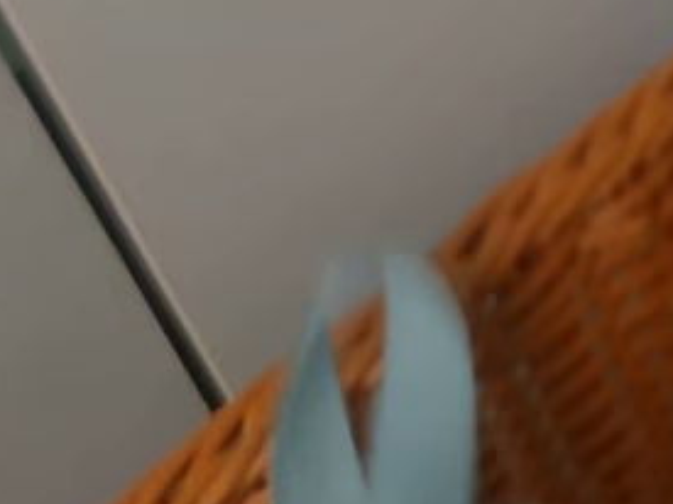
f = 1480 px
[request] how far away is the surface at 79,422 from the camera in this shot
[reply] 0.411 metres
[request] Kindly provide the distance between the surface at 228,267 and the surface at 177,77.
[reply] 0.058 metres
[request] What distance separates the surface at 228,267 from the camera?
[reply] 0.414 metres
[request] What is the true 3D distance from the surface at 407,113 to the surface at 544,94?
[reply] 0.037 metres
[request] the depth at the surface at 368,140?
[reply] 0.419 metres
